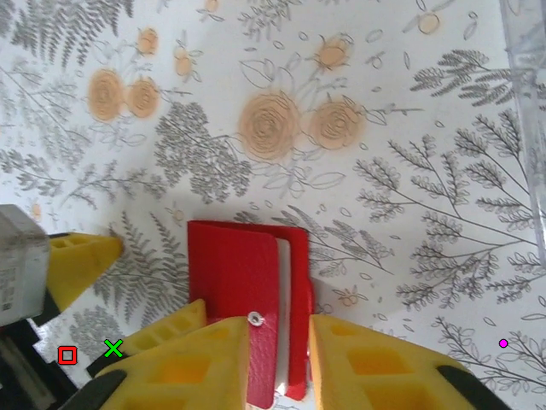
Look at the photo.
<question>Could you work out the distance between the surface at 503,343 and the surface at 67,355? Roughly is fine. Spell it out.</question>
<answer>Thirty-five centimetres</answer>
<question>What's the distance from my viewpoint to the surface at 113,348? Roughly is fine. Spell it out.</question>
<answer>Sixteen centimetres</answer>
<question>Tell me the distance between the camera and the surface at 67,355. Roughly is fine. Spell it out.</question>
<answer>Thirty-one centimetres</answer>
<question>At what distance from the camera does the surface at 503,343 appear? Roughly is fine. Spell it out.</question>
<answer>Sixteen centimetres</answer>
